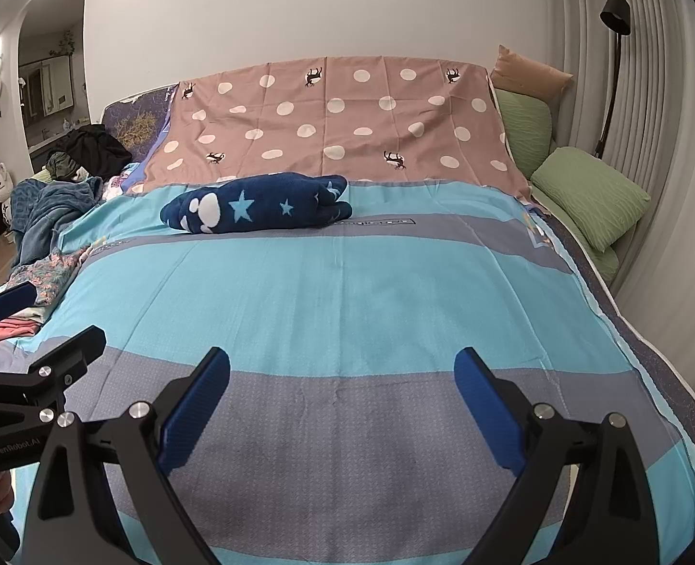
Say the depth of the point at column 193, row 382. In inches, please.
3.3 inches
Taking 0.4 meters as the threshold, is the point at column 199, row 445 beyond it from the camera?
No
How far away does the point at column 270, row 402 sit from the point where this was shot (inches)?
9.5 inches
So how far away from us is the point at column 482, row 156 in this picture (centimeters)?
91.7 centimeters
